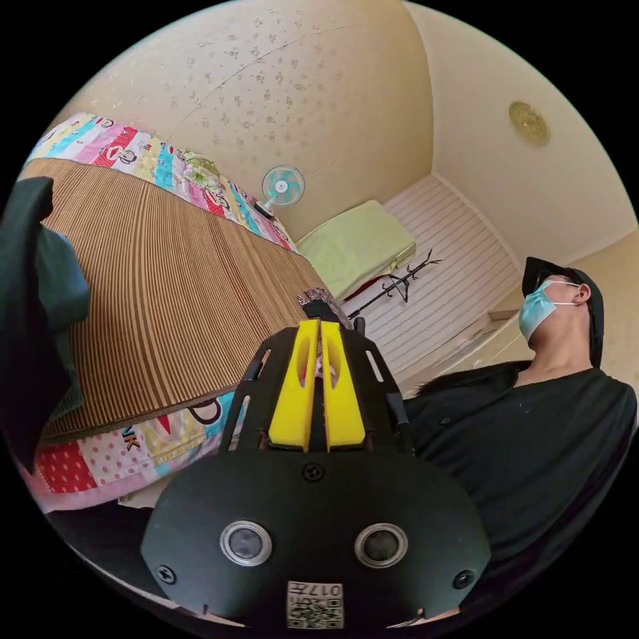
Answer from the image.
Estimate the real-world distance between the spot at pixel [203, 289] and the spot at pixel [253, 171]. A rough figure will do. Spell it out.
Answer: one hundred fifty-one centimetres
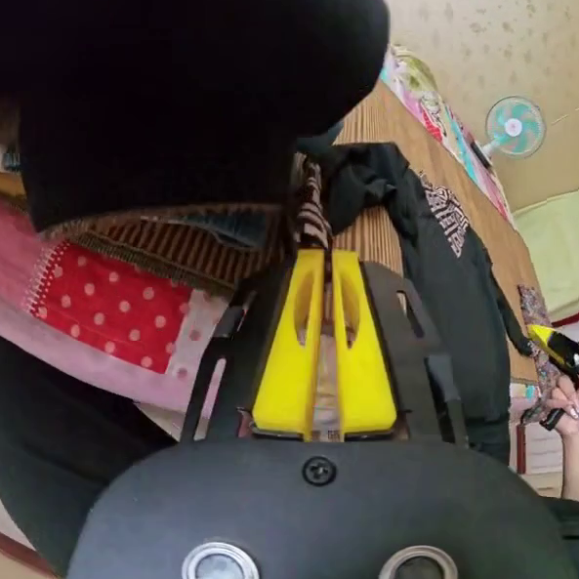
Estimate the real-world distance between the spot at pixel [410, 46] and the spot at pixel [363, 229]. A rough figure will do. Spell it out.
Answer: one hundred fifty-four centimetres
